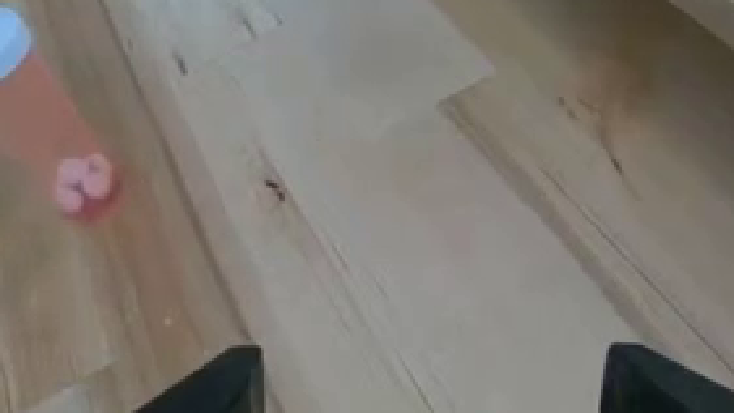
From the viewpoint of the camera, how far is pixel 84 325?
231mm

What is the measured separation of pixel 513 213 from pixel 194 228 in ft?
0.299

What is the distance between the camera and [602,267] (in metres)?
0.199

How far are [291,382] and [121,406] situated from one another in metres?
0.045

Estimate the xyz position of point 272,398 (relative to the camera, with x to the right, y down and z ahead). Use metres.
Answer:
(-0.022, 0.046, 0.200)

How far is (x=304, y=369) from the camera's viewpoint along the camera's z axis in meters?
0.203

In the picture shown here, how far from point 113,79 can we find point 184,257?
9.5 cm

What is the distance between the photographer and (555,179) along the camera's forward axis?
220 mm

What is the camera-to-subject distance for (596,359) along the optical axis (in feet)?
0.606

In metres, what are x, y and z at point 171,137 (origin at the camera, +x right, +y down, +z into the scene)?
(-0.063, -0.022, 0.273)

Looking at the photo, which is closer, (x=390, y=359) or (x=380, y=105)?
(x=390, y=359)

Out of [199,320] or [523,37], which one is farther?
[523,37]

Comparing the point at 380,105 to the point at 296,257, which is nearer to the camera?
the point at 296,257

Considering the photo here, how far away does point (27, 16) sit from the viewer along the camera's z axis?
0.347 metres

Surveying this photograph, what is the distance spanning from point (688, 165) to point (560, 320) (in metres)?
0.054

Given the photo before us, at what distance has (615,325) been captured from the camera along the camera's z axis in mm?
189

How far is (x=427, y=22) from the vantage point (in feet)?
0.901

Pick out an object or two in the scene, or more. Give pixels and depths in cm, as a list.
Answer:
- pinkish bottle (11, 92): 22.7 cm
